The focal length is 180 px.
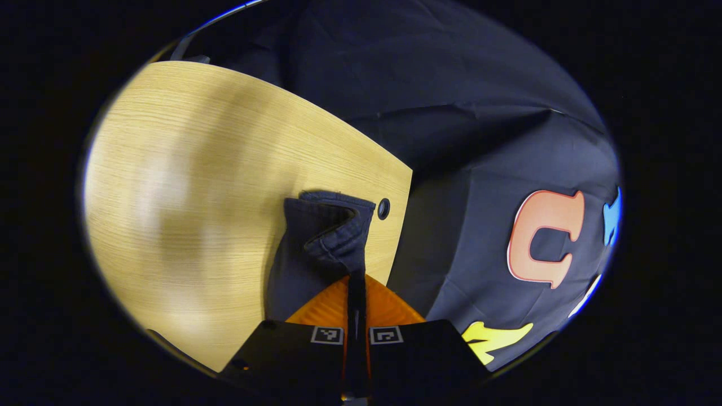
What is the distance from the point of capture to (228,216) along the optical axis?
162 millimetres

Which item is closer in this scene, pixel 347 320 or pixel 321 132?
pixel 347 320

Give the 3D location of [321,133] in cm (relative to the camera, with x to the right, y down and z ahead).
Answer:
(-5.9, -12.3, 24.6)

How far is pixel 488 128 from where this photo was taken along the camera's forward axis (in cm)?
39.0

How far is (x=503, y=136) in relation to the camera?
35.6cm

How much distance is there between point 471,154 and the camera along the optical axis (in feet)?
1.42

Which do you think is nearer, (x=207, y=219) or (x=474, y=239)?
(x=207, y=219)

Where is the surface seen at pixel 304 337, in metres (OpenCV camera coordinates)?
(-0.025, 0.065, 0.056)

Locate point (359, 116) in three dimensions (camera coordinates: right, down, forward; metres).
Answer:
(-0.006, -0.371, 0.587)

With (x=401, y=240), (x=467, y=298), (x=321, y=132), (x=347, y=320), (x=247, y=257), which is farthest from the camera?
(x=401, y=240)

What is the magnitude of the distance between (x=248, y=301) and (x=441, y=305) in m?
0.47

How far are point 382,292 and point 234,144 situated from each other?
21.3cm

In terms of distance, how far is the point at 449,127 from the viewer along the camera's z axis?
476 millimetres

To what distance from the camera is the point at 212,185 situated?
0.464 ft

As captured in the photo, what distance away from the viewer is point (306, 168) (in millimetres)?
240

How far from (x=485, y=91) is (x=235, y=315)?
77.1cm

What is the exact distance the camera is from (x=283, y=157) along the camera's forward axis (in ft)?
0.68

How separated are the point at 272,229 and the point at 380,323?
19.1 centimetres

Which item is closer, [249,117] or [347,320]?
[347,320]

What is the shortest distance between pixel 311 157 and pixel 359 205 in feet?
0.47

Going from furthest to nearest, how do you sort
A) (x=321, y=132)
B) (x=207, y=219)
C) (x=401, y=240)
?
(x=401, y=240) > (x=321, y=132) > (x=207, y=219)

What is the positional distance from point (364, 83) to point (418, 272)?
27.33 inches

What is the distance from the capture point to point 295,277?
0.19 metres
